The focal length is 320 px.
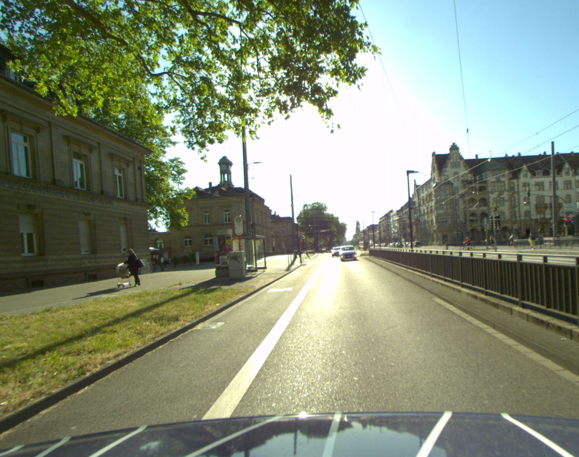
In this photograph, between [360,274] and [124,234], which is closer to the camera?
[360,274]

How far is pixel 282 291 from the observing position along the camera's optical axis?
12.9 metres

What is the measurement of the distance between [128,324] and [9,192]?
1344 cm

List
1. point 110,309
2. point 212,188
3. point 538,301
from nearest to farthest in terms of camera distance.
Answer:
point 538,301 → point 110,309 → point 212,188

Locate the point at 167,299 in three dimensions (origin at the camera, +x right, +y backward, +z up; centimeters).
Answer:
(-399, -1169, -245)

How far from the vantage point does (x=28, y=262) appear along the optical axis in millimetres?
17653

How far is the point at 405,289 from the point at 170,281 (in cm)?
1401

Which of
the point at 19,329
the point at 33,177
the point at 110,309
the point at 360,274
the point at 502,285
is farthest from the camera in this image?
the point at 33,177

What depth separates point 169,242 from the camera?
6220 cm

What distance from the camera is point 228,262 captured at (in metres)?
19.6

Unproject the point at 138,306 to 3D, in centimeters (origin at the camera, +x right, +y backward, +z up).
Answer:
(-448, -1064, -241)

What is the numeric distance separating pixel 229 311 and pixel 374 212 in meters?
25.1

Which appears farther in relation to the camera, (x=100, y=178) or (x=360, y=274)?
(x=100, y=178)

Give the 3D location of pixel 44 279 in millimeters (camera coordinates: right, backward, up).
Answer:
(-11945, -18214, -2650)

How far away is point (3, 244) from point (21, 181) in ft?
10.0

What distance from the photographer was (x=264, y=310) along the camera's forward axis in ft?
30.0

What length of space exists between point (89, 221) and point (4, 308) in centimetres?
1062

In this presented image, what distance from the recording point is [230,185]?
2560 inches

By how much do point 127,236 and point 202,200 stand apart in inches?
1221

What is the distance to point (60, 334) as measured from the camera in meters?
7.32

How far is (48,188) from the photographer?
19.0 metres

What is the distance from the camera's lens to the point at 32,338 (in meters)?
7.29

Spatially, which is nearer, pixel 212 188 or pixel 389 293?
pixel 389 293
